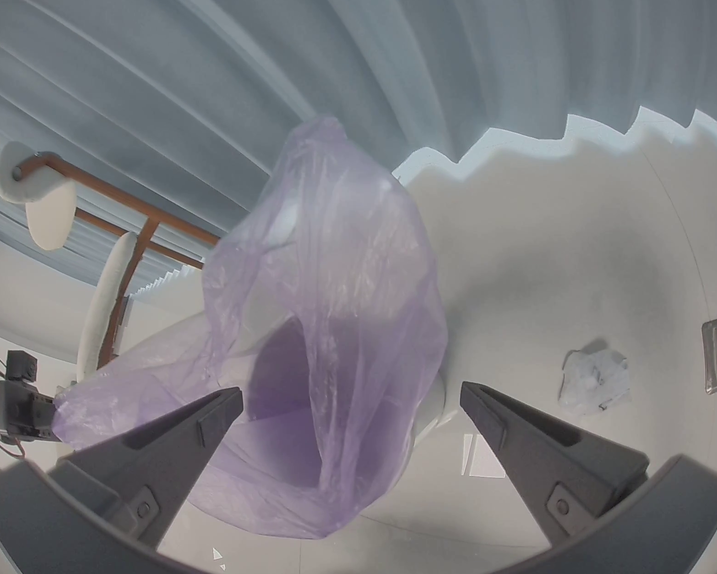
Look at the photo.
The range from the camera to point (464,368) is 36.9 cm.
The distance separating point (482,104) and point (448,389) is roughly 54.6 cm.
From point (464,368) to point (425,435) it is 13.5 cm.
The Euclidean distance from point (466,344) to point (526,232) measures 22.8 cm.
Point (425,435) lies at roughly 36.4 cm from the camera.
